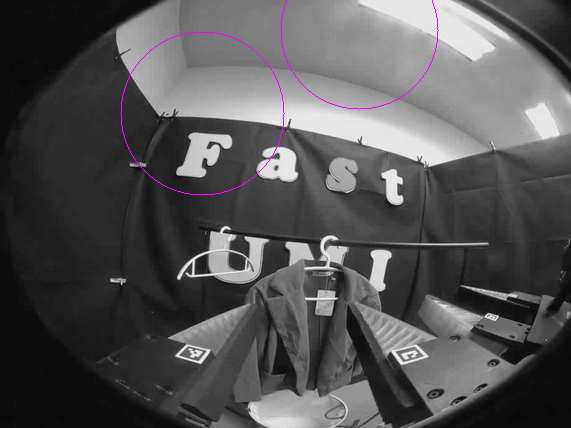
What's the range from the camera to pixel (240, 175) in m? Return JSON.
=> {"result_m": 1.069}
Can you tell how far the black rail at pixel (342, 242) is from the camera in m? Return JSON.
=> {"result_m": 0.492}
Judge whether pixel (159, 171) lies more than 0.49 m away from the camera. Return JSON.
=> {"result": true}
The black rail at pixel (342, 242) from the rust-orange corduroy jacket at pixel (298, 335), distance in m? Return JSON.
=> {"result_m": 0.295}
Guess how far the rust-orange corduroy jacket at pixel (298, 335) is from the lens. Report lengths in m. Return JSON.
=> {"result_m": 0.407}
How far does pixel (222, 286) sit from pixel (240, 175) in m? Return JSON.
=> {"result_m": 0.683}
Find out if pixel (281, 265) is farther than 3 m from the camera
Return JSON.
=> {"result": false}
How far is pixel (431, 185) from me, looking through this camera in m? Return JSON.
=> {"result_m": 1.046}
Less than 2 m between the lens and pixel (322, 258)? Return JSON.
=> {"result": true}
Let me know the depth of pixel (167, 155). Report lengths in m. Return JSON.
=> {"result_m": 1.027}
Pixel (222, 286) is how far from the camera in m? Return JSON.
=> {"result_m": 0.960}
